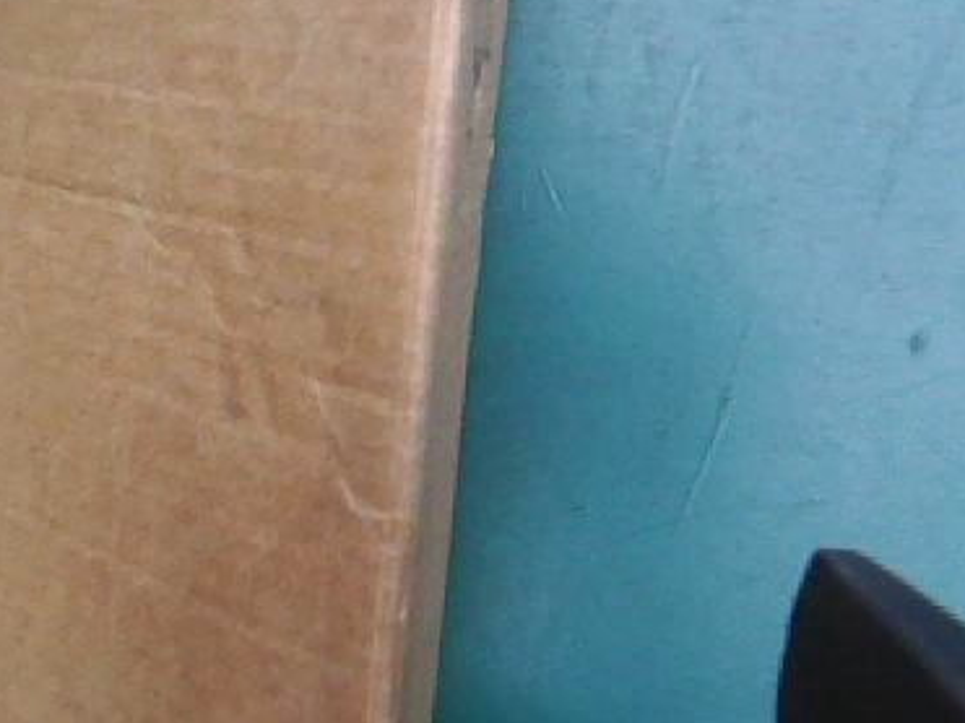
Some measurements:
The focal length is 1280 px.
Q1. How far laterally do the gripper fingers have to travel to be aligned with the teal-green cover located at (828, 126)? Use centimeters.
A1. 8.9 centimeters to the right

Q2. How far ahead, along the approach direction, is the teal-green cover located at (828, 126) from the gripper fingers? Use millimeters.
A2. 141 millimeters

